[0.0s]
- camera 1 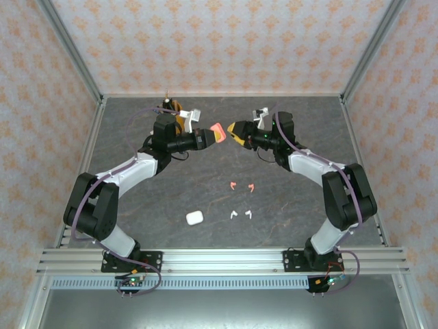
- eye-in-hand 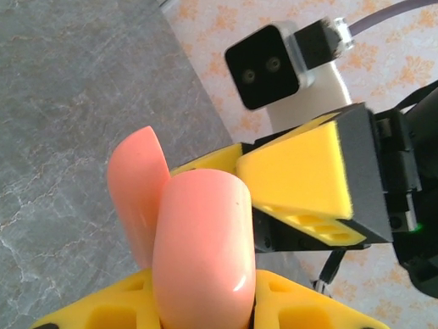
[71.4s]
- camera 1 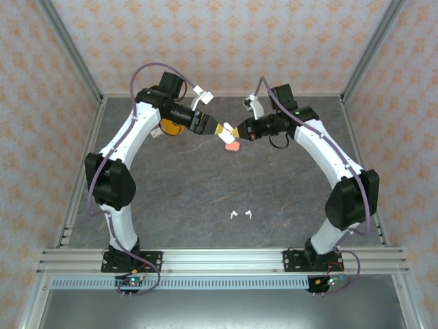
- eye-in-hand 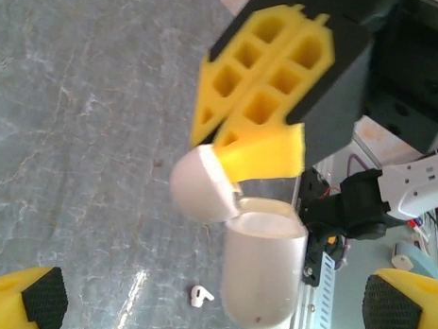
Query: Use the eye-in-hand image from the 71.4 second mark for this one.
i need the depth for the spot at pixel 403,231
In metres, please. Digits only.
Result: 0.877
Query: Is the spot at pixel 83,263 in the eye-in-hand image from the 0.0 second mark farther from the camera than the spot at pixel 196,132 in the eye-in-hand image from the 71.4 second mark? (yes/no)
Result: Yes
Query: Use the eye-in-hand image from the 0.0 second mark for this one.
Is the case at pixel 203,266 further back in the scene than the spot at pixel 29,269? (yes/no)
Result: No
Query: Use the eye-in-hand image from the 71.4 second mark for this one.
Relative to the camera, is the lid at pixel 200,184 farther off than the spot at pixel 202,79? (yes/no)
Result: No
